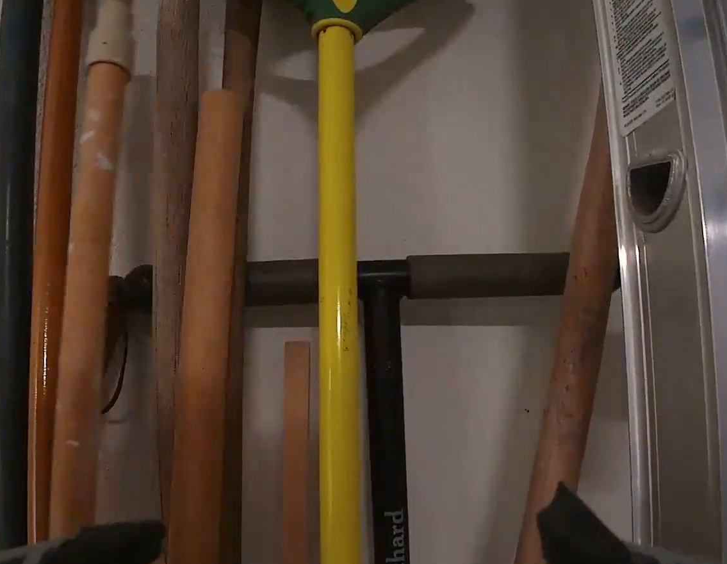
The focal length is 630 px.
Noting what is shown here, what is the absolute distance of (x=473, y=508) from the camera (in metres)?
0.53

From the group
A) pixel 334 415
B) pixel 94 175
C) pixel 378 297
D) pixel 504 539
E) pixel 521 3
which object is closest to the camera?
pixel 334 415

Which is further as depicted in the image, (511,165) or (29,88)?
(511,165)

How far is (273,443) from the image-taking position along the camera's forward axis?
1.621 ft

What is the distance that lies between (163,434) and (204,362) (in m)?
0.07

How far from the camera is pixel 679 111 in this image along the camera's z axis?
0.993 feet

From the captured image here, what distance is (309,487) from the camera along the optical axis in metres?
0.46

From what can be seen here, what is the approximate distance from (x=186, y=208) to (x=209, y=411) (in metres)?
0.14

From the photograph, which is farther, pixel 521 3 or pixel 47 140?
pixel 521 3

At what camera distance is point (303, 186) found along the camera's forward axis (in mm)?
520

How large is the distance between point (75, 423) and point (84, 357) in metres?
0.04

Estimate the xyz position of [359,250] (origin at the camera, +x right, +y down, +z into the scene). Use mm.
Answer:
(-3, -28, 525)

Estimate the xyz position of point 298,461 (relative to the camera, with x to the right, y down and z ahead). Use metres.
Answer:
(-0.050, 0.136, 0.469)

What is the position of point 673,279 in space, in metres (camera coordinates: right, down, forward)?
(0.151, -0.003, 0.301)

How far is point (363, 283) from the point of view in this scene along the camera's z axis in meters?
0.47

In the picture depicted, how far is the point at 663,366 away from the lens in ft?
1.01

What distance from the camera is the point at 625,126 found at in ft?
1.14

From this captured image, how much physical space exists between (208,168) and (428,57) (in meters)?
0.24

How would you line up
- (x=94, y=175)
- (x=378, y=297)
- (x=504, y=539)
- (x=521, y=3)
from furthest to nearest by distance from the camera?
(x=521, y=3)
(x=504, y=539)
(x=378, y=297)
(x=94, y=175)

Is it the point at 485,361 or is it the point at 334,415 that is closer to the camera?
the point at 334,415

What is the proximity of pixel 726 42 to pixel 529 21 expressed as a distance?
0.29m

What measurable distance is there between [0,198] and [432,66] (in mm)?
359

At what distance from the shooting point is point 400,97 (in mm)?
543
